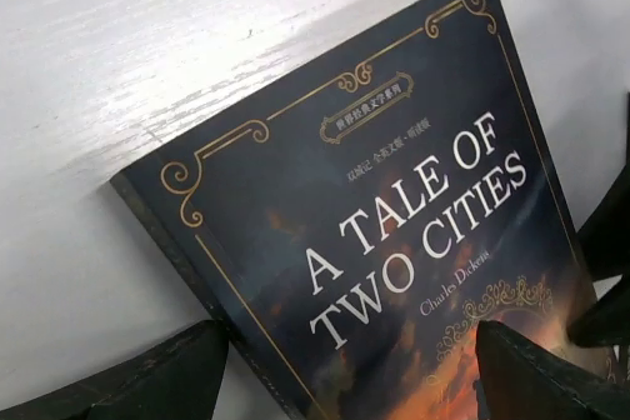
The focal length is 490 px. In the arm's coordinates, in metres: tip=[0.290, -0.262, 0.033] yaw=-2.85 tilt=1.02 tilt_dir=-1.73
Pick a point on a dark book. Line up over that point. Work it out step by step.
Dark book: at (368, 209)
Where the gripper would land: (343, 327)
Offset right in the image ~ 0.007 m
Offset up in the image ~ 0.038 m
Image right, in the arm's axes = (cos(yaw), sin(yaw)) = (cos(-2.85), sin(-2.85)) = (-0.958, -0.287)
Image up, in the arm's axes = (-sin(yaw), cos(yaw)) = (0.287, -0.958)
Move = offset right * image right + offset up * image up = 0.007 * (-0.958, -0.287) + 0.038 * (0.287, -0.958) = (0.004, -0.038) m
Target = tip + move = (0.290, -0.262) + (0.004, -0.038) = (0.294, -0.300) m
Length of the move = sqrt(0.004**2 + (-0.038)**2) = 0.038 m
Lined up to begin with (within 0.02 m)? 0.038 >= 0.02, so no
